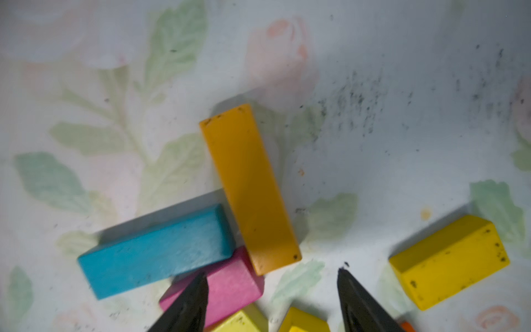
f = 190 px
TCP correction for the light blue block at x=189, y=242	Left by 4.7 centimetres, then up by 0.3 centimetres
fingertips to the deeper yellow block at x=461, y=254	11.7 centimetres
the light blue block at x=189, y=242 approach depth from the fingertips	1.8 centimetres
